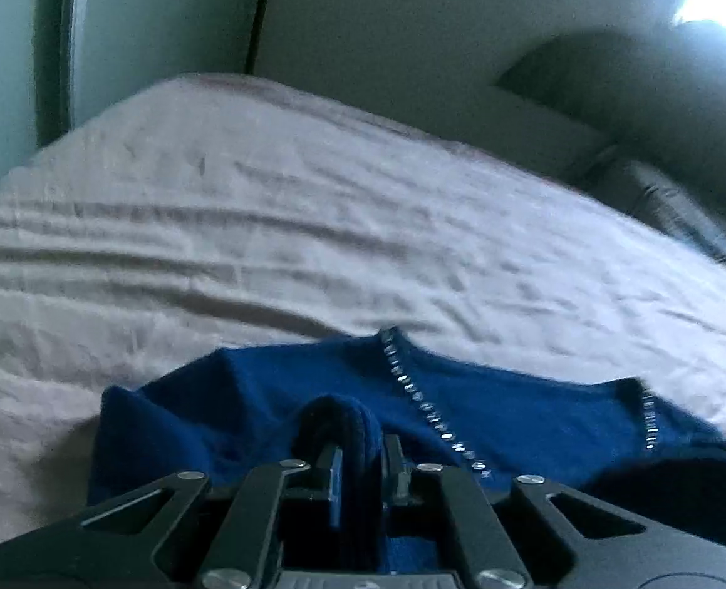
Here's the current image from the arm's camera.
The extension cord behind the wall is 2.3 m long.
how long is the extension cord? The extension cord is 2.3 m long.
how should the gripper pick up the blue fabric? Pinch a raised fold between the jaws and lift slowly so it doesn't slip or snag.
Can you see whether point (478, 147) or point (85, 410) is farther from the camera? Point (478, 147).
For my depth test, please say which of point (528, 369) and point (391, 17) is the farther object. Point (391, 17).
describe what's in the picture A dark two-jaw gripper is over a piece of blue fabric with light patterned strips, lying on a wrinkled pale pinkish sheet that looks like it covers a bed.
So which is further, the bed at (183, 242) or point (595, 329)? Point (595, 329).
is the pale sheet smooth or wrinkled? The pale sheet is wrinkled.
